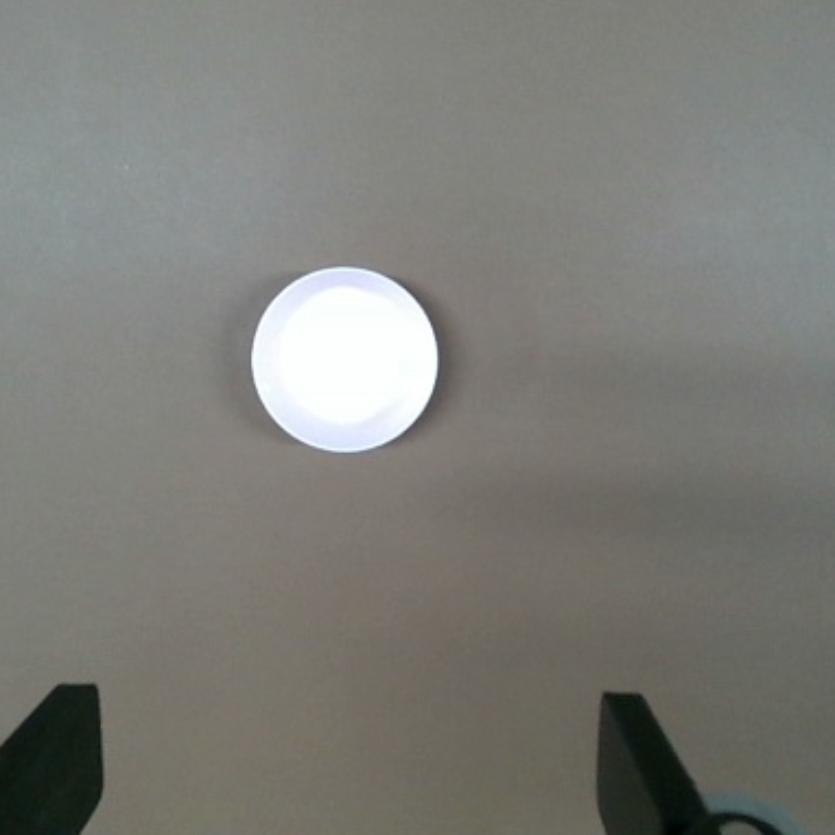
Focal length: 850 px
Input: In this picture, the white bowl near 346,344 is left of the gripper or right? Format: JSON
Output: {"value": "left"}
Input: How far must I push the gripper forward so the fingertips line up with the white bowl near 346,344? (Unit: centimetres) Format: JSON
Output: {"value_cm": 42.6}
